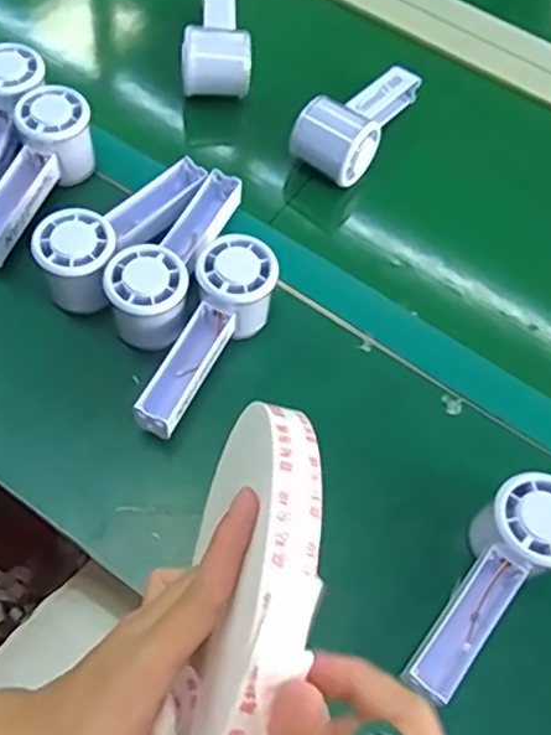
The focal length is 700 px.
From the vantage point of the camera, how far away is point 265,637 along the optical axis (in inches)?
9.17

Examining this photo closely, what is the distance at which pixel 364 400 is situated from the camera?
0.534 metres

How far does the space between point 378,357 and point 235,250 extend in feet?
0.445

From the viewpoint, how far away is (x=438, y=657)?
0.424 metres

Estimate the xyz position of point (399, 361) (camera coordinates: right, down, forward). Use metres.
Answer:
(0.094, -0.005, 0.539)

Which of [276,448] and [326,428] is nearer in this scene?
[276,448]

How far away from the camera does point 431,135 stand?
1.003 m

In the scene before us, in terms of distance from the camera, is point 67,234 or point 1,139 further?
point 1,139

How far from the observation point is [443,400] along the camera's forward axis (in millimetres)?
530

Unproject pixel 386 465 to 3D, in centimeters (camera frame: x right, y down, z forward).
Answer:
(8.2, 7.2, 51.7)

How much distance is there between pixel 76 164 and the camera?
58.4 cm

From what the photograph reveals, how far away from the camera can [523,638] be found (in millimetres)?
472

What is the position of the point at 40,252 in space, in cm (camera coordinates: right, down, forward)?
(-16.7, -8.1, 49.6)

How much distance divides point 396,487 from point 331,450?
5.4 cm

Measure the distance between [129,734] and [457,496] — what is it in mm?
312

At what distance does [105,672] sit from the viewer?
262 mm

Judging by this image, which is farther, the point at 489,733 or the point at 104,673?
the point at 489,733

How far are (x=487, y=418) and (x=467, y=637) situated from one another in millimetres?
165

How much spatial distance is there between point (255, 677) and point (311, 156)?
47.0 cm

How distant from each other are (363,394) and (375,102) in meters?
0.289

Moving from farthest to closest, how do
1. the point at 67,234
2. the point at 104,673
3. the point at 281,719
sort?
the point at 67,234 > the point at 104,673 > the point at 281,719

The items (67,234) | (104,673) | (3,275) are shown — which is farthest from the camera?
(3,275)

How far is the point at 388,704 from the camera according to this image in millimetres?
236
